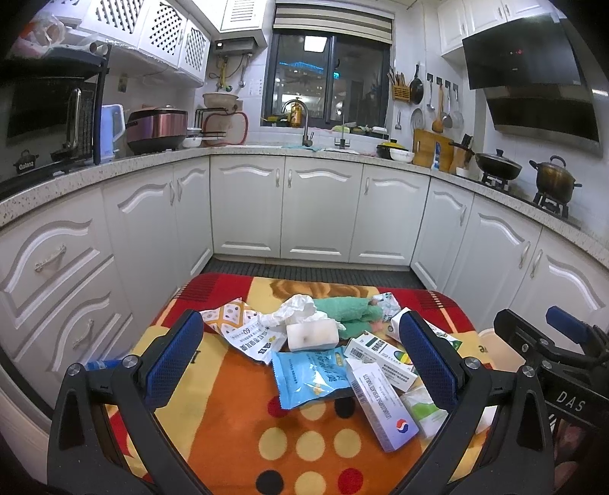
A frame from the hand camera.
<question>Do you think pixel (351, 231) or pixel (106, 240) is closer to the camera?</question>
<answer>pixel (106, 240)</answer>
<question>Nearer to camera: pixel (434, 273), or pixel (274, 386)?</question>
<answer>pixel (274, 386)</answer>
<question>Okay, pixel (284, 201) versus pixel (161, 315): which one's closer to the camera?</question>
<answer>pixel (161, 315)</answer>
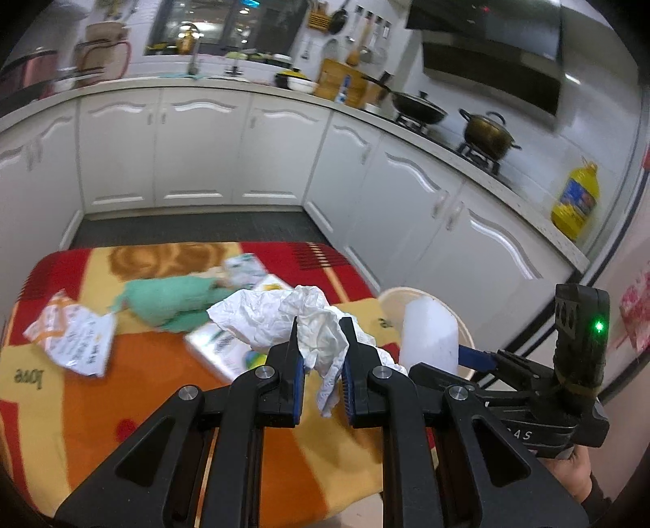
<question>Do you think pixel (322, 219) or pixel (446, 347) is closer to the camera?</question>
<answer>pixel (446, 347)</answer>
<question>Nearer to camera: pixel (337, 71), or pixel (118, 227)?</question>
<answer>pixel (118, 227)</answer>
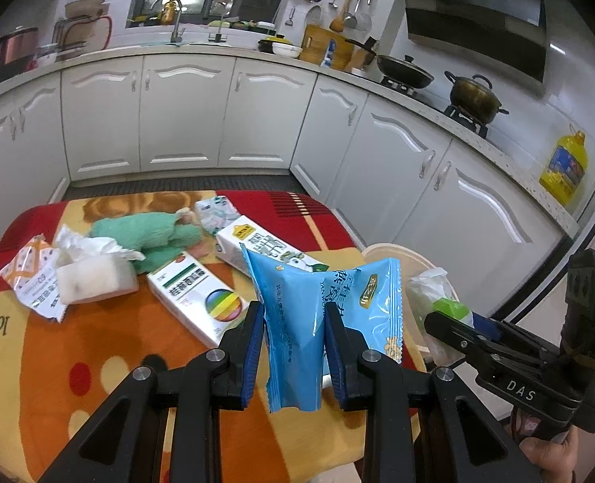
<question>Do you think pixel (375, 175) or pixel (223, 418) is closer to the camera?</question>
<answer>pixel (223, 418)</answer>
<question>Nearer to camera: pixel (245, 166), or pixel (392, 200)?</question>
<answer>pixel (392, 200)</answer>
